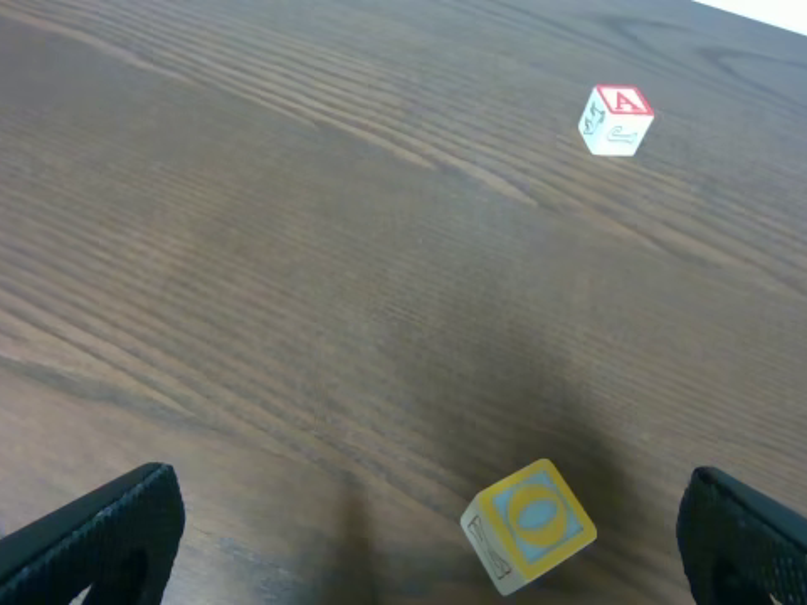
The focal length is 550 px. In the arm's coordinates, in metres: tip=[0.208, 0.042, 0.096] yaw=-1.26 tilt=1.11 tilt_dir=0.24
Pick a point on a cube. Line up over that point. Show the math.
Cube: at (528, 528)
Going straight down, the gripper lands at: (375, 599)
Error right in the picture ~ 0.044 m
Error up in the picture ~ 0.016 m
Picture right, in the arm's axes = (cos(yaw), sin(yaw)) = (cos(-1.26), sin(-1.26)) = (0.306, -0.952)
Picture up, in the arm's axes = (-sin(yaw), cos(yaw)) = (0.952, 0.306)
Move = error right * picture right + error up * picture up = 0.044 * (0.306, -0.952) + 0.016 * (0.952, 0.306) = (0.029, -0.037) m
Goal = tip + move = (0.208, 0.042) + (0.029, -0.037) = (0.237, 0.005) m
Length of the move = sqrt(0.029**2 + (-0.037)**2) = 0.047 m
Lined up before the move (within 0.02 m)? 0.047 >= 0.02, so no
